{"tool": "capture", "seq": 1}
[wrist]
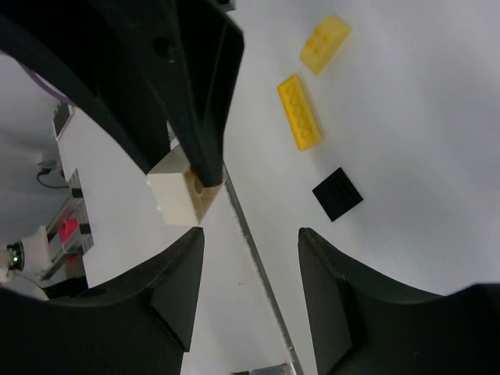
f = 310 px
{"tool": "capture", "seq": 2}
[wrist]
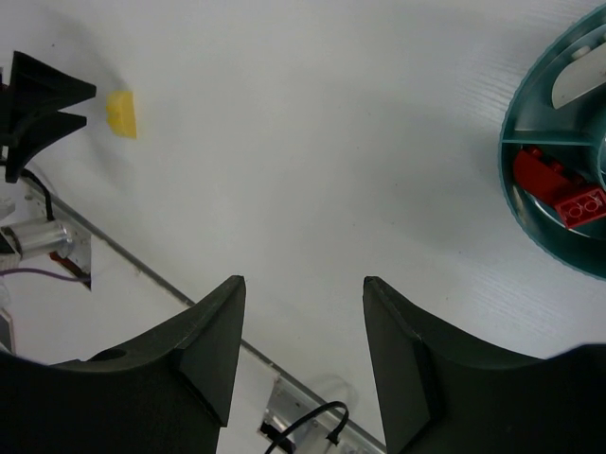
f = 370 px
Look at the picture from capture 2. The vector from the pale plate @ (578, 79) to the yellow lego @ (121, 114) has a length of 49.3cm.
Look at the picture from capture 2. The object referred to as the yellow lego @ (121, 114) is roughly 5.8cm long.
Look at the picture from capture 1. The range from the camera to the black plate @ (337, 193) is 36.8cm.
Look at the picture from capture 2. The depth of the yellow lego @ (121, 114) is 48.8cm.
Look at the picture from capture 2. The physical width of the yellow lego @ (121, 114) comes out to 3.9cm.
